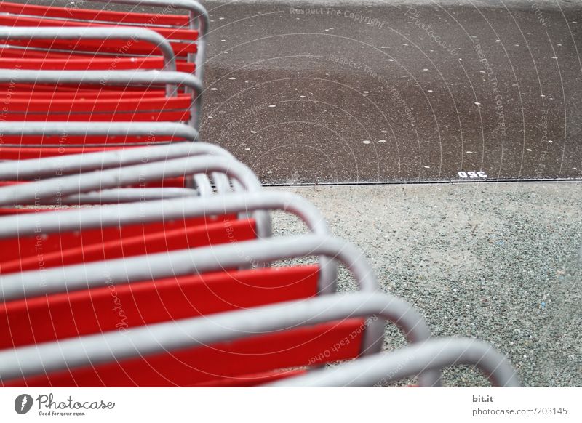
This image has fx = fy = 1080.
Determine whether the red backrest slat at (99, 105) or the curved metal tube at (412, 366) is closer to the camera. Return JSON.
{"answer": "curved metal tube"}
